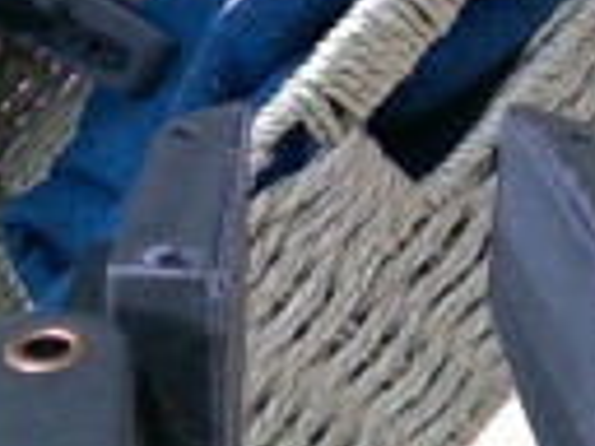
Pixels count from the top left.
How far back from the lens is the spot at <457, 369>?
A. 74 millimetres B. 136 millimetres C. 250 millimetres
C.
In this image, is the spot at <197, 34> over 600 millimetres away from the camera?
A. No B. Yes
A.
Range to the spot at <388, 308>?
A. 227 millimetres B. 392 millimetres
A.
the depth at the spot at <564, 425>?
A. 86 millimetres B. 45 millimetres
A.
